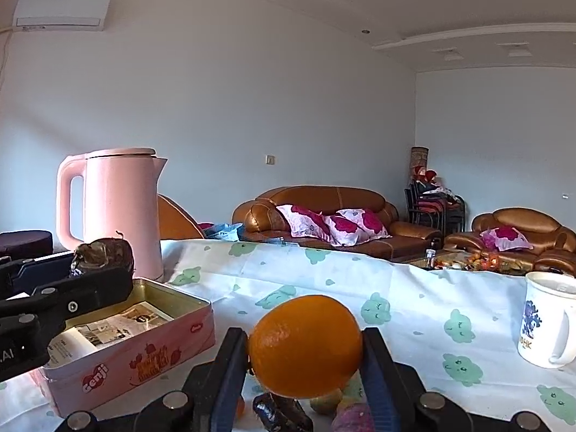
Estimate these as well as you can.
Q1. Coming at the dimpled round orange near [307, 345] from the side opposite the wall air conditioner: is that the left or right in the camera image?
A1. right

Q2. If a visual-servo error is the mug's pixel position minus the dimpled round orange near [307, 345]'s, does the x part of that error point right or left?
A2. right

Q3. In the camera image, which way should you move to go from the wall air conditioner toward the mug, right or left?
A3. right

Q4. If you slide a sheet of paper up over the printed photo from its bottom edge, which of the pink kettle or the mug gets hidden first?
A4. the mug

